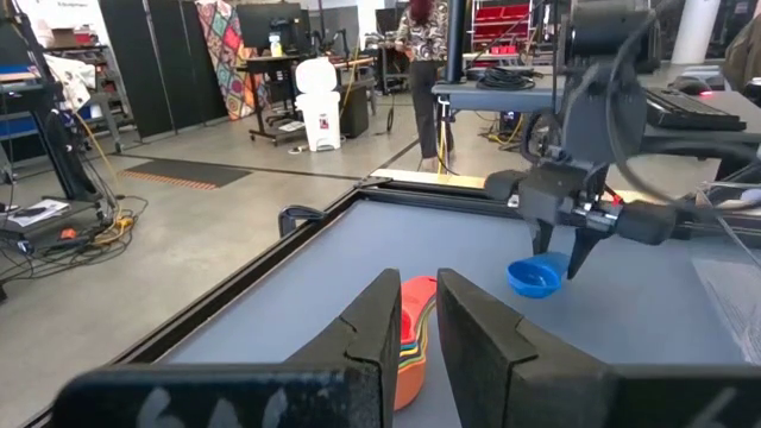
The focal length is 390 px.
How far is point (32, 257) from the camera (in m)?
2.402
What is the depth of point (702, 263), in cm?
48.3
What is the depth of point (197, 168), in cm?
385.2
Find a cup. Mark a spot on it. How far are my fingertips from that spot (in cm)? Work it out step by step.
Where the fingertips would meet: pixel (419, 285), depth ~ 11.0 cm
Cup: pixel (536, 276), depth ~ 44.5 cm
Forward = object depth - fingertip depth = 44.5 - 11.0 = 33.5 cm
Right of the fingertips ~ 16.7 cm
Down from the fingertips ~ 4.9 cm
Total distance = sqrt(forward**2 + right**2 + down**2) = sqrt(33.5**2 + 16.7**2 + 4.9**2) = 37.8 cm
